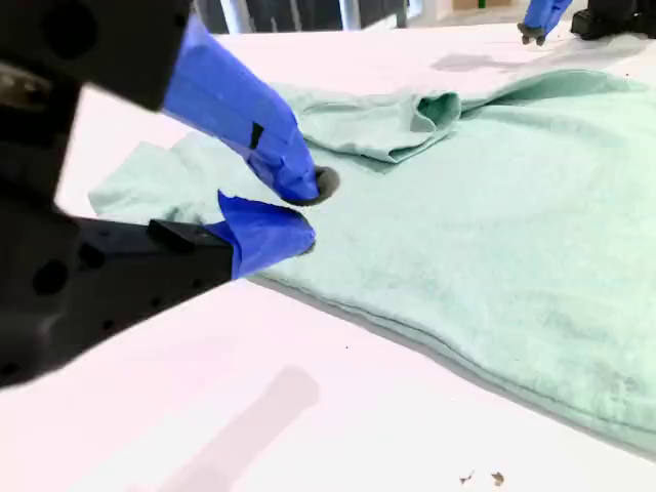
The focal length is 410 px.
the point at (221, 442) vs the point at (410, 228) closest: the point at (221, 442)
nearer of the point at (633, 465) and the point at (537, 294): the point at (633, 465)
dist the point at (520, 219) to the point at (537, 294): 0.069 metres
